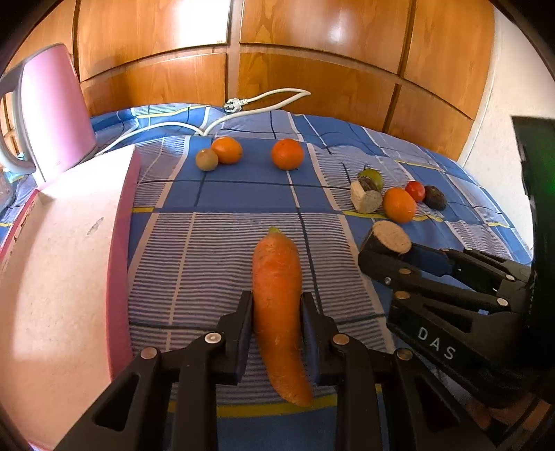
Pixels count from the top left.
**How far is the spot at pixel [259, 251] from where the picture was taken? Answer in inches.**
Roughly 4.9 inches

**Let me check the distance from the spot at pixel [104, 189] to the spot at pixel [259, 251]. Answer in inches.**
Roughly 8.1 inches

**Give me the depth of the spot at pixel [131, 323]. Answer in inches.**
Roughly 4.0 inches

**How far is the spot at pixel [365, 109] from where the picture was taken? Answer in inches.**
Roughly 15.8 inches

